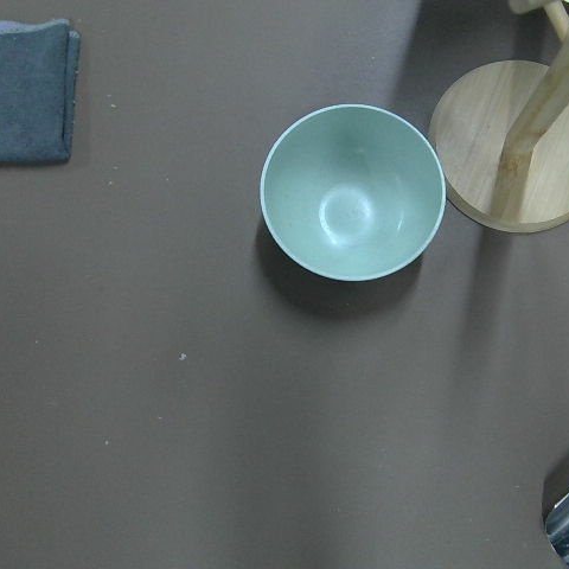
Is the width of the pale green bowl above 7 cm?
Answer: Yes.
